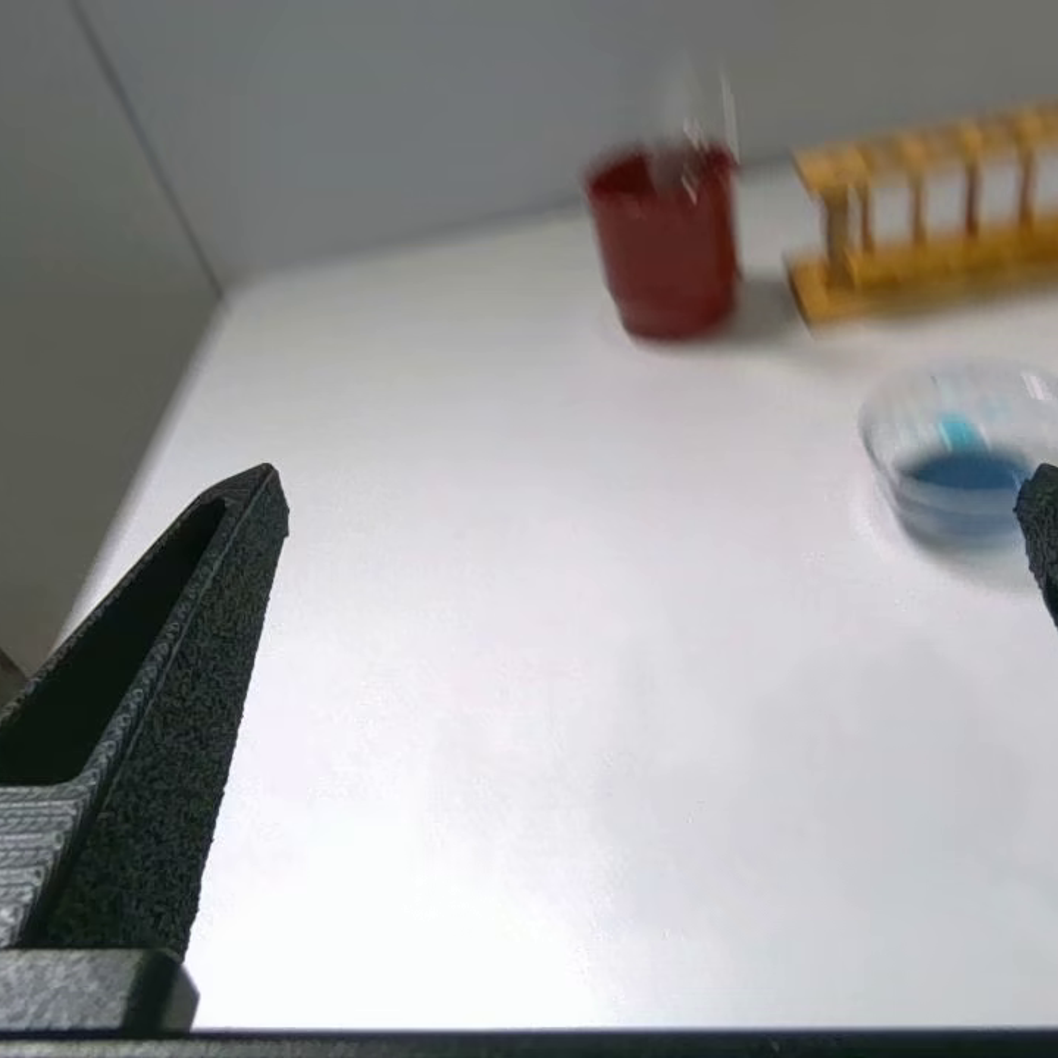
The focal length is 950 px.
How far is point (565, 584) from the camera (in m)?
0.411
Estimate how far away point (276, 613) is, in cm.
43.7
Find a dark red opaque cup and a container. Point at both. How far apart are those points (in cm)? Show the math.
Dark red opaque cup: pixel (678, 306), depth ≈ 52.4 cm
Container: pixel (964, 423), depth ≈ 42.0 cm
Gap across the image ≈ 13.9 cm
Depth gap = 52.4 - 42.0 = 10.4 cm
Total distance = √(gap across the image² + depth gap²) = √(13.9² + 10.4²) = 17.4 cm
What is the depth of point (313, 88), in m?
0.647
